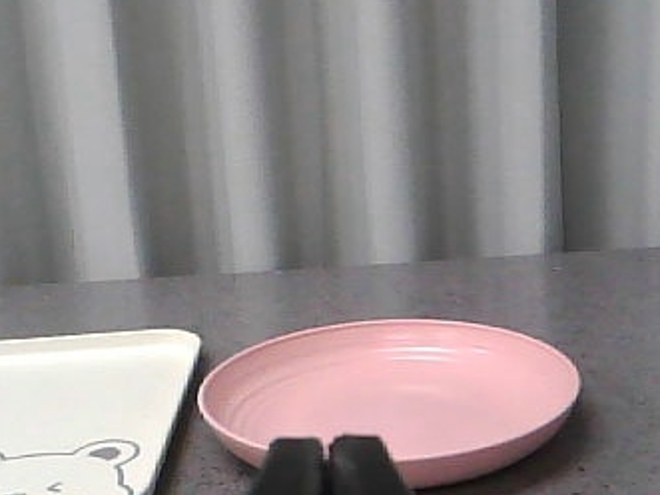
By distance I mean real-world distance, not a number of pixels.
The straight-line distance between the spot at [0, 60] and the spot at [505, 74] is 44 cm.
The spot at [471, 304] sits 73 cm from the camera.
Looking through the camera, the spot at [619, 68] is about 88 cm away.
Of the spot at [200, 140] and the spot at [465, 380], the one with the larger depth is the spot at [200, 140].
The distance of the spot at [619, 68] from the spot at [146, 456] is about 58 cm.
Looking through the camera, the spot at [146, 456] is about 50 cm away.
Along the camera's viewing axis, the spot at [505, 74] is 86 cm out.
